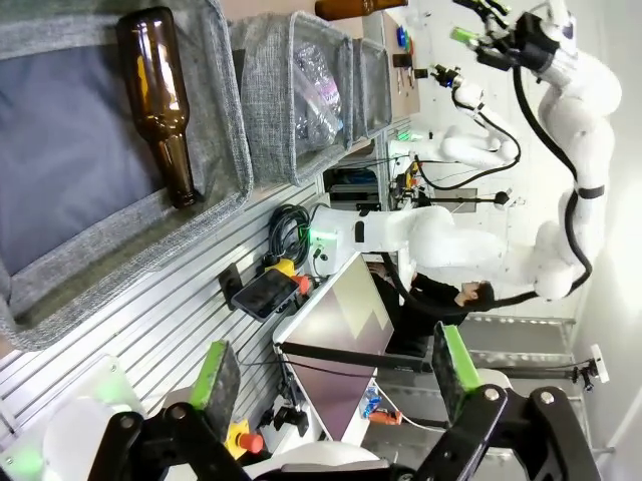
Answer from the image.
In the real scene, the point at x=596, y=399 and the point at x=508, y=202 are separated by 7.2 feet, point to point.
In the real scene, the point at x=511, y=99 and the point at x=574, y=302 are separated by 7.6 feet, point to point.
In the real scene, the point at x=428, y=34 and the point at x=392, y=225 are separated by 9.1 feet, point to point.
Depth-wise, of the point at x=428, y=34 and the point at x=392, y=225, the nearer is the point at x=392, y=225.
